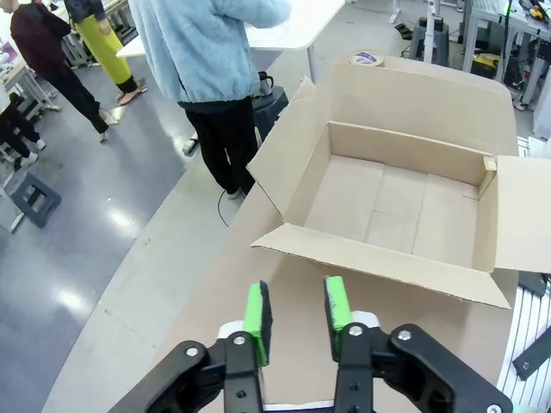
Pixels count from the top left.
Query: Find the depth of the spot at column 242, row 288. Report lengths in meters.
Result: About 0.57 m.
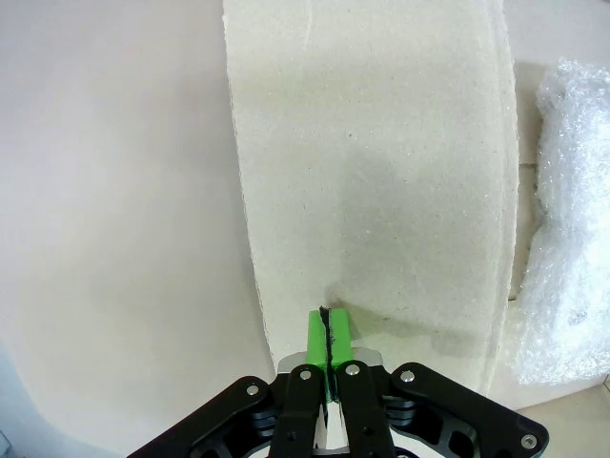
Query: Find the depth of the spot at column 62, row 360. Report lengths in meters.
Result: About 0.28 m.
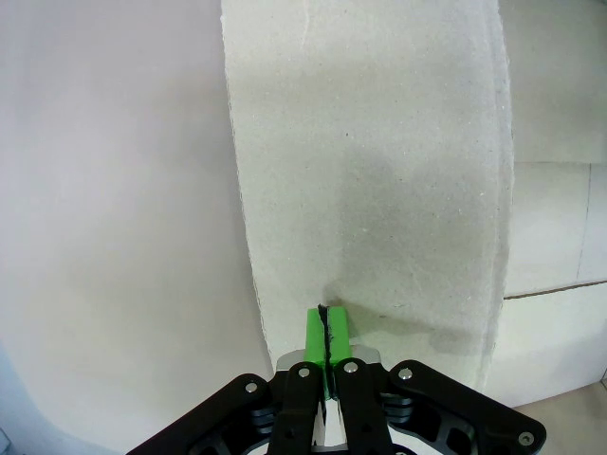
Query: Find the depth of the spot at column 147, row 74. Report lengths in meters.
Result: About 0.19 m.
